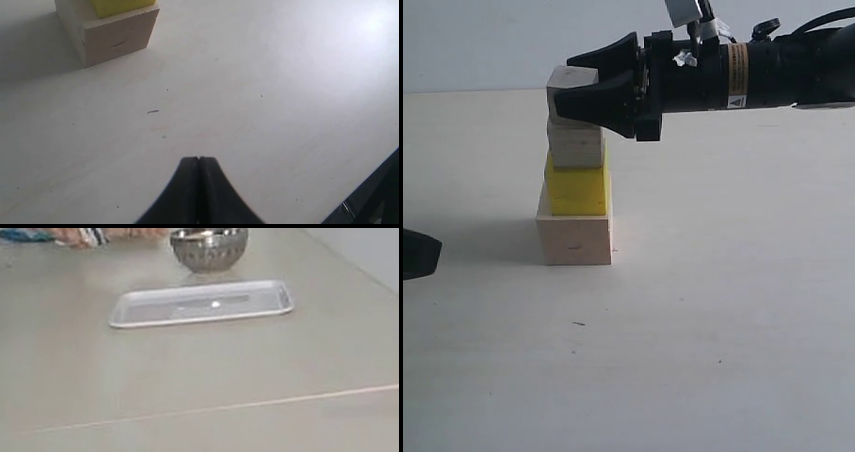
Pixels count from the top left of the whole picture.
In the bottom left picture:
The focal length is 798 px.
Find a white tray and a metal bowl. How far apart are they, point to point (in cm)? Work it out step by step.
White tray: at (201, 303), depth ≈ 117.2 cm
Metal bowl: at (210, 246), depth ≈ 135.3 cm
Gap in the image plane ≈ 12.7 cm
Depth gap = 135.3 − 117.2 = 18.1 cm
Distance = √(gap in the image plane² + depth gap²) = √(12.7² + 18.1²) = 22.1 cm
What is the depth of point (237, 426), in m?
0.759
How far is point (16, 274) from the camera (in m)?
1.520
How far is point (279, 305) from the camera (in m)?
1.134
